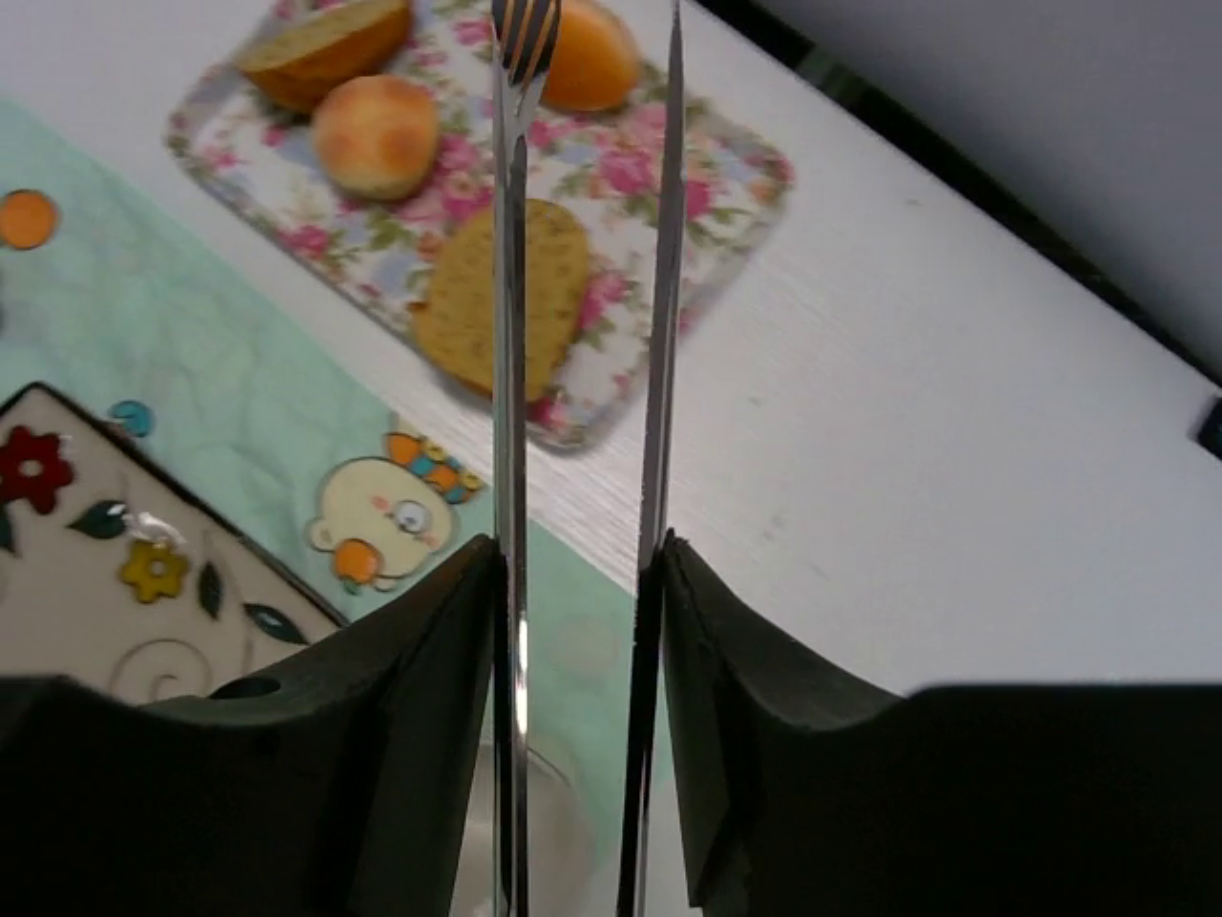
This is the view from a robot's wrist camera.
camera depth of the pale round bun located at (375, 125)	38 cm
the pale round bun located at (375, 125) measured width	6 cm
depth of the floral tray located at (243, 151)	41 cm
